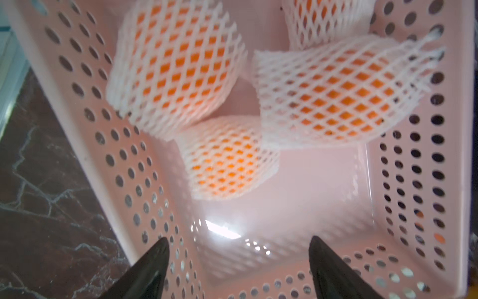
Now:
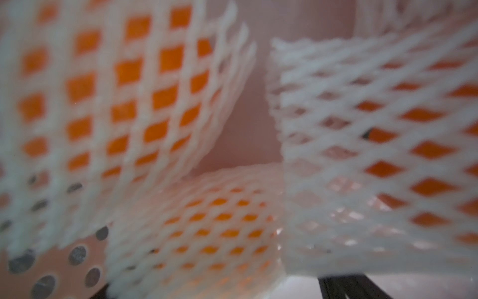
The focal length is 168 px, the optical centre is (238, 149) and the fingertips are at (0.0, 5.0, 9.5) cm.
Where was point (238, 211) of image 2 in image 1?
[241, 134]
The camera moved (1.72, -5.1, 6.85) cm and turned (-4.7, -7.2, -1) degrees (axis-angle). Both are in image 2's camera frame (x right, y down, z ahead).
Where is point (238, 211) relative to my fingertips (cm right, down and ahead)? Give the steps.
Same point in image 1: (241, 134)
Lens distortion: small
Corrected for the turn = (241, 134) rotated by (4.7, 7.2, 1) degrees = (263, 120)
Parallax in y = 120 - 211 = -91 px
Pixels from centre = 120 - 149 = -29 px
Depth = (focal length × move down - pixels from centre × move ahead) / parallax = (168 × (-5.1) - (-29) × 6.85) / (-91) = (-856.8 - (-198.65)) / (-91) = -658.15 / (-91) = 7.2 cm
Right of the camera ≈ 0.0 cm
Down from the camera ≈ 2.5 cm
Offset = (right, down, depth) - fingertips = (0.0, 2.5, 7.2) - (0.0, 5.0, 9.5) = (0.0, -2.5, -2.3) cm
Between the fingers? no
